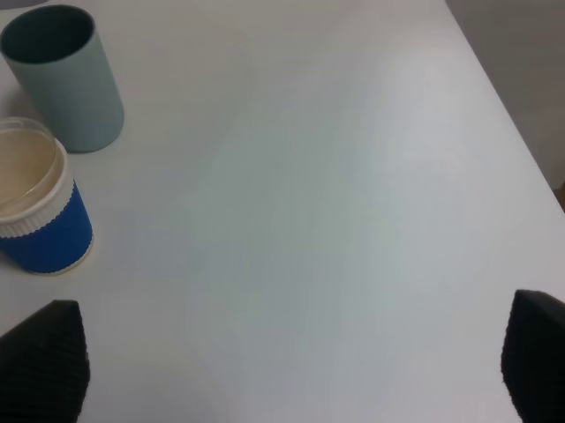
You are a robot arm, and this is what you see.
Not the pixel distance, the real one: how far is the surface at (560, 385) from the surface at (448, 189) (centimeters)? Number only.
33.3

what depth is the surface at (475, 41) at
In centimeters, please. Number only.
80.0

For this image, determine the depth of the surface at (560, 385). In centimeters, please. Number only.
10.2

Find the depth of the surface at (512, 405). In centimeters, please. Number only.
31.9

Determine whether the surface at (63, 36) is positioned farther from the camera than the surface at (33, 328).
Yes.

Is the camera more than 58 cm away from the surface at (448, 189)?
No.

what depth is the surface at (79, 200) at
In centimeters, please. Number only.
36.8

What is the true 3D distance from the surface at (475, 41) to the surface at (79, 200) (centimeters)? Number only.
65.7

